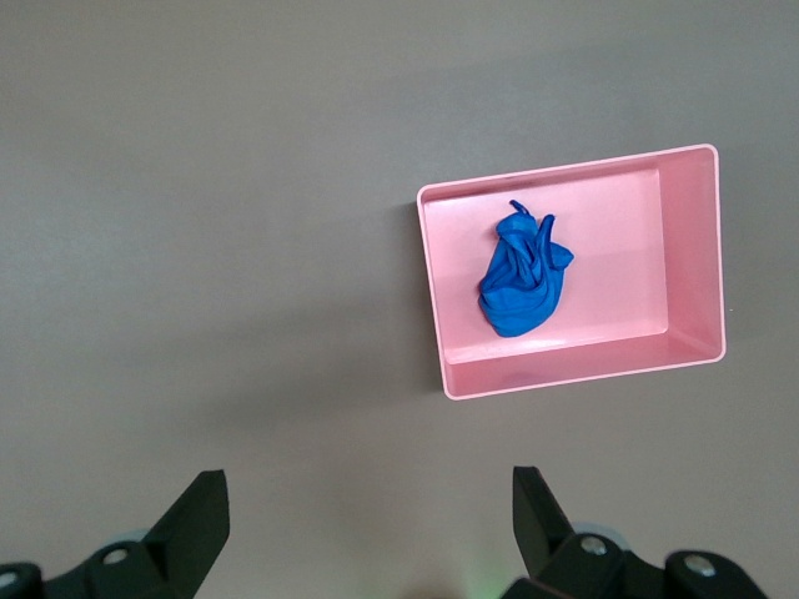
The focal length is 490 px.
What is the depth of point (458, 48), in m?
0.571
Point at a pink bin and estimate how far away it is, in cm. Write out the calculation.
Location: (637, 217)
Opposite edges: (431, 294), (719, 251)
Apparent span = √((719 - 431)² + (294 - 251)²) = 291 px
Actual span ≈ 33.1 cm
Depth = focal length × actual span / apparent span = 490 × 33.1 / 291 = 55.7 cm
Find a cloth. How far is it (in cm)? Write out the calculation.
Location: (522, 283)
Opposite edges: (491, 262), (562, 286)
Apparent span = √((562 - 491)² + (286 - 262)²) = 75 px
Actual span ≈ 9.3 cm
Depth = focal length × actual span / apparent span = 490 × 9.3 / 75 = 60.8 cm
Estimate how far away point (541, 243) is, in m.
0.586
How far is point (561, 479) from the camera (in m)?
0.665
